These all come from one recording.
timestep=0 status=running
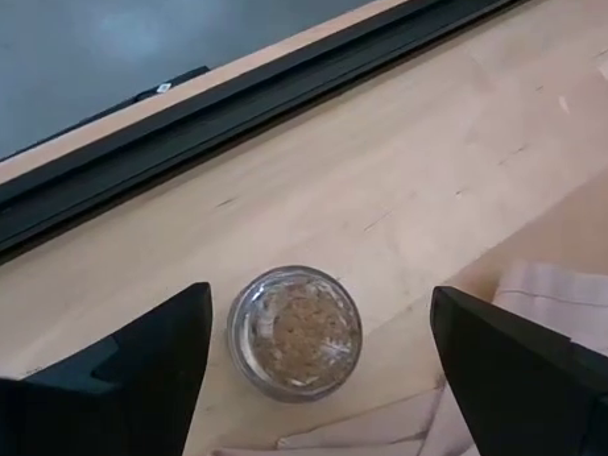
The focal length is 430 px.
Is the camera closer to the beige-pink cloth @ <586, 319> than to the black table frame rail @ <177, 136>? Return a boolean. False
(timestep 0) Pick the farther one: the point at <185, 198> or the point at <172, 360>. The point at <185, 198>
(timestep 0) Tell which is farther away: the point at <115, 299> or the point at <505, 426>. The point at <115, 299>
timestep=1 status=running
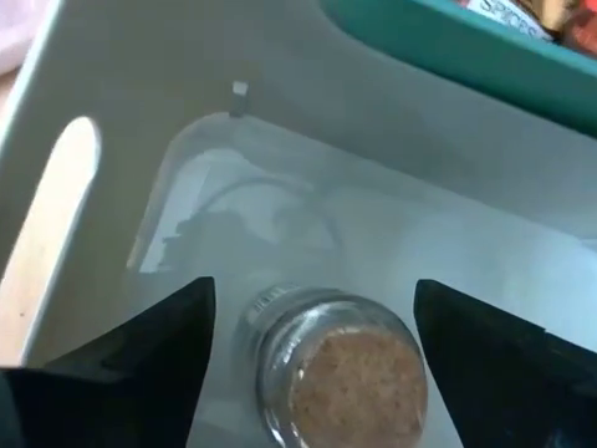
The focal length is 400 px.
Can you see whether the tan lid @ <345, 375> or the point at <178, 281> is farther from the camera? The point at <178, 281>
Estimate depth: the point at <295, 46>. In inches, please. 3.7 inches
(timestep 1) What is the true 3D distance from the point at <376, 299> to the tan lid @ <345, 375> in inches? 2.6 inches
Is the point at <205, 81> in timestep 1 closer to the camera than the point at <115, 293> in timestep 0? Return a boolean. True
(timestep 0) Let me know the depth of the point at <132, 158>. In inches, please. 6.4 inches
